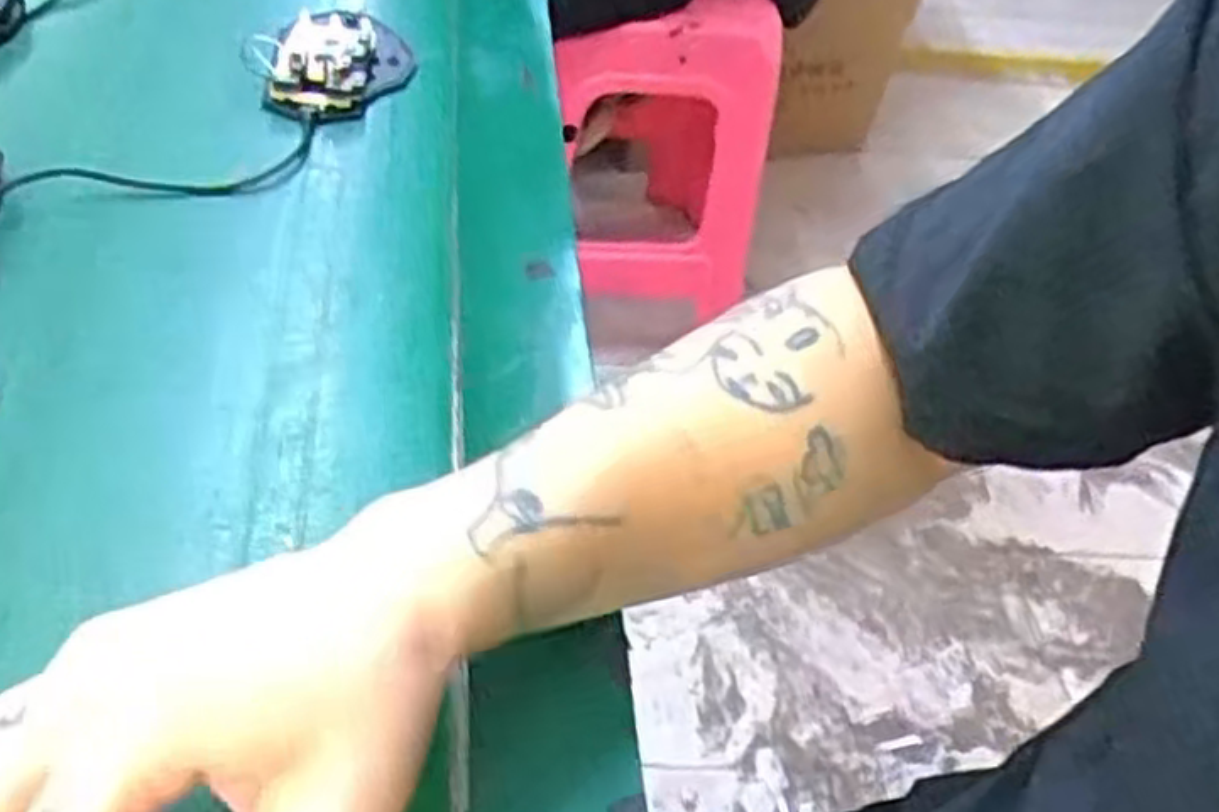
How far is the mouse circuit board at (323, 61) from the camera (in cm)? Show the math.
Edges: (272, 61), (376, 61)
Physical span ~ 5.4 cm
Span in pixels = 376 - 272 = 104 px
Focal length ~ 1140 px
Depth = focal length * physical span / span in pixels = 1140 * 5.4 / 104 = 59.2 cm
